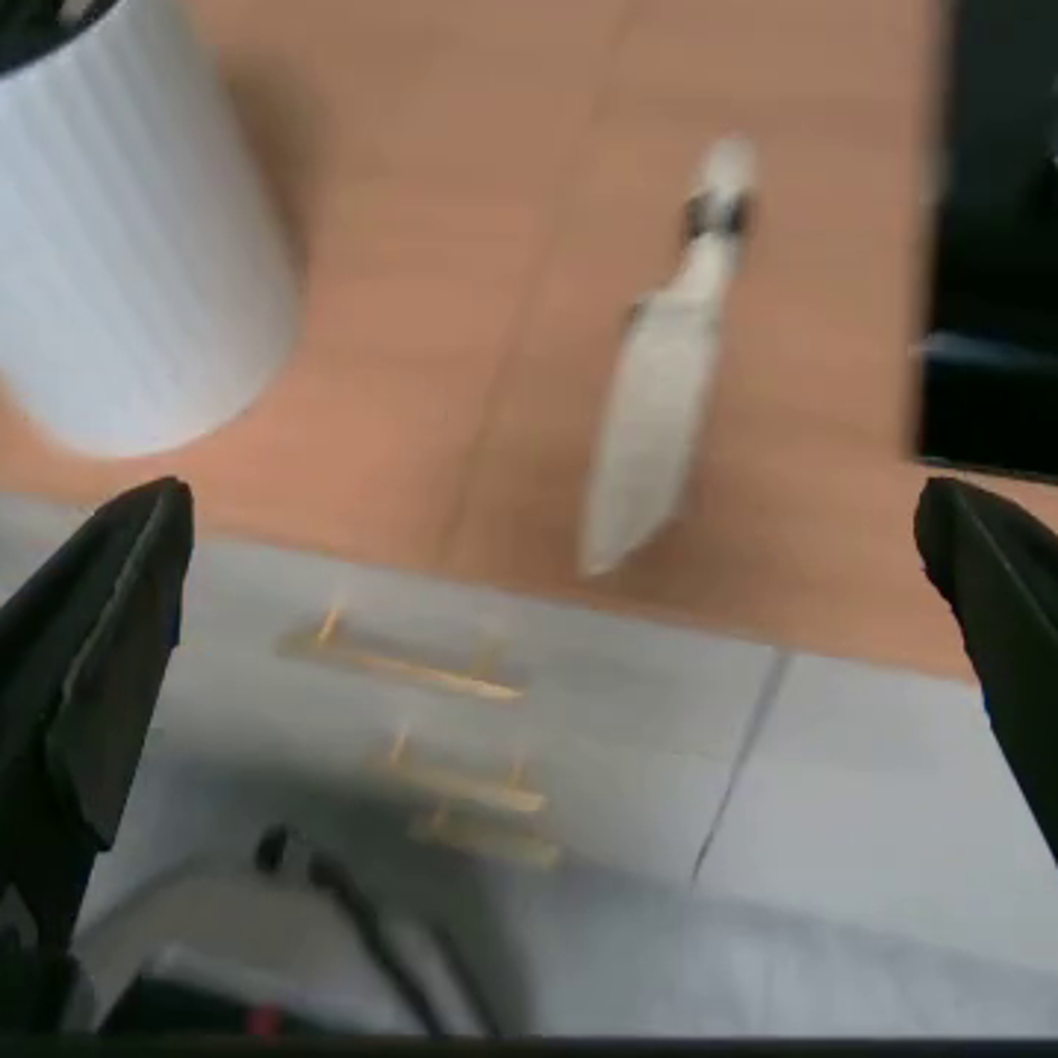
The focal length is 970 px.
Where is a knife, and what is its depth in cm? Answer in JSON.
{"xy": [664, 387], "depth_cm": 46.1}
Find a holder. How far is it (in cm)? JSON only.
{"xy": [36, 216], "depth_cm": 34.3}
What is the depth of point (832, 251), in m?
0.51
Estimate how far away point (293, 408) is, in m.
0.50
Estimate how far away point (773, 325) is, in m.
0.49
